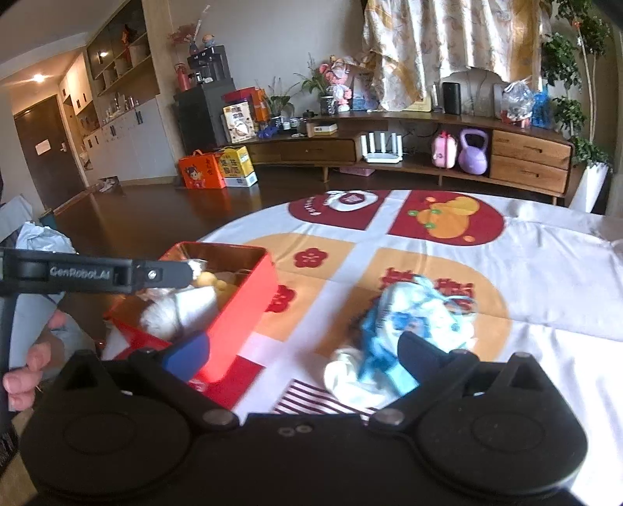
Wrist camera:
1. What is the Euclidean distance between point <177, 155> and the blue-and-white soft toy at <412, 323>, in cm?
291.0 centimeters
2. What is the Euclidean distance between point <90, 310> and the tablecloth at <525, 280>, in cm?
188.3 centimeters
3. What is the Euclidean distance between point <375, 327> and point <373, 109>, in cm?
183.6 centimeters
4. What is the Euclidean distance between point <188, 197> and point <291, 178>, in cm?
90.5 centimeters
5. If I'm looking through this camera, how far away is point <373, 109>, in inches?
67.1 inches
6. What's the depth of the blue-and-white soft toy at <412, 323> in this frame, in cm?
28.4 centimeters
